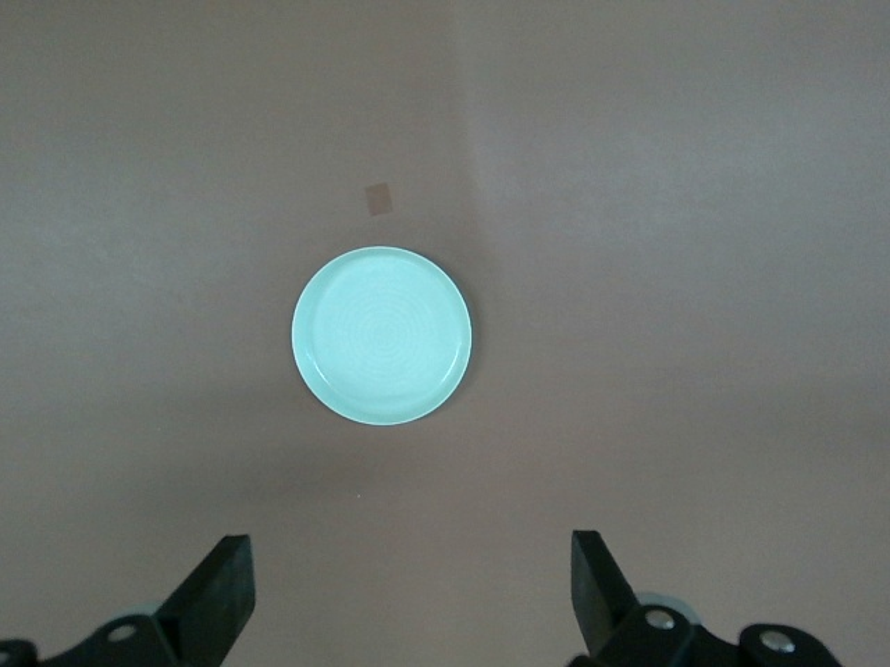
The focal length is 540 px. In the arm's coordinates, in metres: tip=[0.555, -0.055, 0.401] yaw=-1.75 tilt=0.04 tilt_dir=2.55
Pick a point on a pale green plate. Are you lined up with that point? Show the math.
Pale green plate: at (383, 335)
Going straight down, the gripper lands at: (446, 350)
Gap right in the picture ~ -0.065 m
Gap up in the picture ~ 0.017 m
Picture right, in the arm's axes = (cos(yaw), sin(yaw)) = (cos(-1.75), sin(-1.75)) = (-0.178, -0.984)
Picture up, in the arm's axes = (-sin(yaw), cos(yaw)) = (0.984, -0.178)
Move = gap right * picture right + gap up * picture up = -0.065 * (-0.178, -0.984) + 0.017 * (0.984, -0.178) = (0.028, 0.061) m
New position = tip + move = (0.555, -0.055) + (0.028, 0.061) = (0.583, 0.006) m
Distance to move = sqrt(0.028**2 + 0.061**2) = 0.067 m
Lined up (within 0.02 m)? 0.067 >= 0.02, so no
